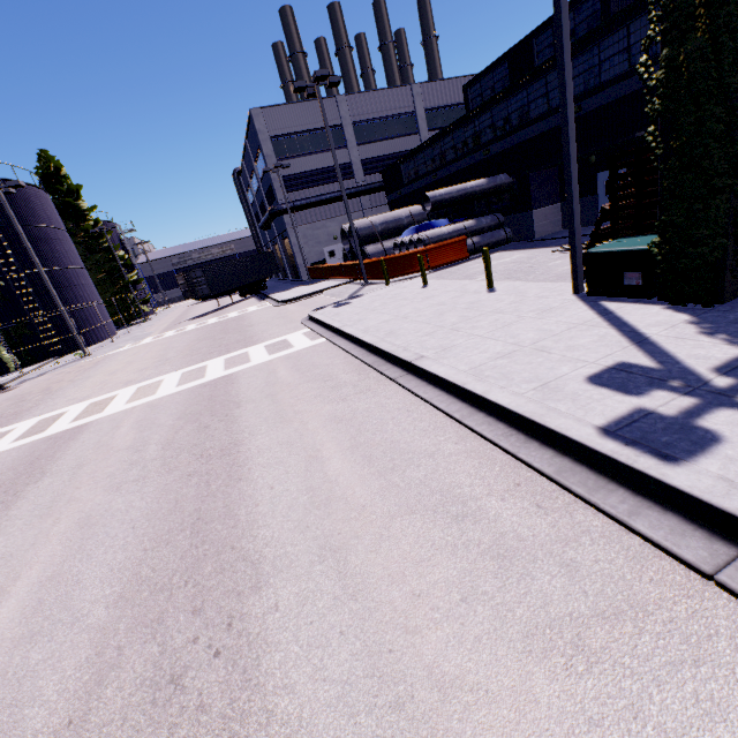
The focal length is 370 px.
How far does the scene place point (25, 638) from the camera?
346 cm

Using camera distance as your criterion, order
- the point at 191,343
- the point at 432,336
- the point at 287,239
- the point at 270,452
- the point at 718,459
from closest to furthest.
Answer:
the point at 718,459 < the point at 270,452 < the point at 432,336 < the point at 191,343 < the point at 287,239

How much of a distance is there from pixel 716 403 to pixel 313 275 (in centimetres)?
3420

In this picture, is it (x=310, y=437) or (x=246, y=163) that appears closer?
(x=310, y=437)

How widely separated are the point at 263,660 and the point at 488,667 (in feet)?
5.23

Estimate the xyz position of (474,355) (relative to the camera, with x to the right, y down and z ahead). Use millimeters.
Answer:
(1855, -233, 6488)

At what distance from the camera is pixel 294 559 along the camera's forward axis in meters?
3.52

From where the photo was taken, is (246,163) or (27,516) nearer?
(27,516)

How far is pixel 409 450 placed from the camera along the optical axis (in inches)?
187

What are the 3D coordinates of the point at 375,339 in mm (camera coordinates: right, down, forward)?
(155, -720, 9039)

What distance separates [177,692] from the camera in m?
2.64

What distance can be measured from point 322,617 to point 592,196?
74.9 feet

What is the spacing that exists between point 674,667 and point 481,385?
351cm

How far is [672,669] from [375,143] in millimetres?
41973

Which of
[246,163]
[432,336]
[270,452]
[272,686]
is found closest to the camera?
[272,686]

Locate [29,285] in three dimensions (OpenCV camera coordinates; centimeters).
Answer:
(-2315, -570, 2516)

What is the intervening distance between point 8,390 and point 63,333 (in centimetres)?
993

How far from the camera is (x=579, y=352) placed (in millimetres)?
5555

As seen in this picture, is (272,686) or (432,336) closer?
(272,686)

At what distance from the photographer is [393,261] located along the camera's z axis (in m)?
19.8

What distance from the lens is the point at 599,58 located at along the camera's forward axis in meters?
14.9

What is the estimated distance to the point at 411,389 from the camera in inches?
249

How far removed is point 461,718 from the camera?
2.11m
